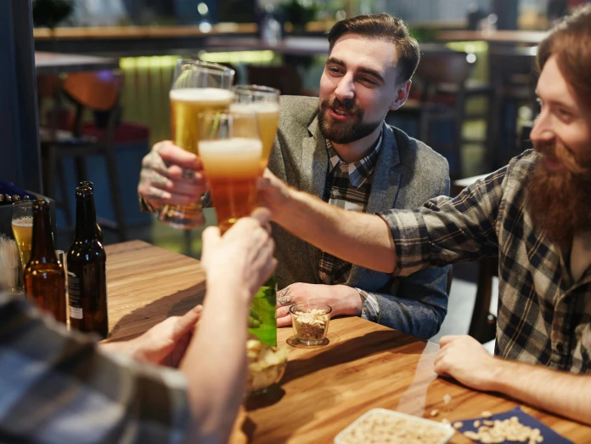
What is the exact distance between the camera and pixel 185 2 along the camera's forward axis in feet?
27.6

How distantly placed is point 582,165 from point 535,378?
15.5 inches

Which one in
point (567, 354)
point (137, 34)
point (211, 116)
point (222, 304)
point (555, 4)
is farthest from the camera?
point (555, 4)

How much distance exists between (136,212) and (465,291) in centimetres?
263

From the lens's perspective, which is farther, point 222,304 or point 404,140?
point 404,140

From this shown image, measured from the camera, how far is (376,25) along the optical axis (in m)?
2.20

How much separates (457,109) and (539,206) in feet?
17.7

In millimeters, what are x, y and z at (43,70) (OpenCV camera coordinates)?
(-1397, -841, 4097)

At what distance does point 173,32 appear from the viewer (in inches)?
315

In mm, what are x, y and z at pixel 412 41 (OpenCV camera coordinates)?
(360, -557, 2278)

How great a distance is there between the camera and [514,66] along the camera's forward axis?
6911 millimetres

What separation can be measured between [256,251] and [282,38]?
7.10 m

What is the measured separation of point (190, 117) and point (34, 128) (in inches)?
55.3

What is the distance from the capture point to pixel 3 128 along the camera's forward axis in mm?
2443

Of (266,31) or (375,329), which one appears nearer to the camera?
(375,329)

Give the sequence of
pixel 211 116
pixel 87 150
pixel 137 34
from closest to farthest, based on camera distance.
pixel 211 116, pixel 87 150, pixel 137 34

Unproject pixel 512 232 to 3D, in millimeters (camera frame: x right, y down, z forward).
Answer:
(466, 23, 1587)

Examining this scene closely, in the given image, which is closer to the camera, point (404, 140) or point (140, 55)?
point (404, 140)

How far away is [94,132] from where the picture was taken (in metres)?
5.37

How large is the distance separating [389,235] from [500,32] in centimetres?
896

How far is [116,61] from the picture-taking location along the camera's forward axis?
14.1 feet

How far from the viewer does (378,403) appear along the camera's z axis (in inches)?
50.5

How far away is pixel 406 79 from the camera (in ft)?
7.61
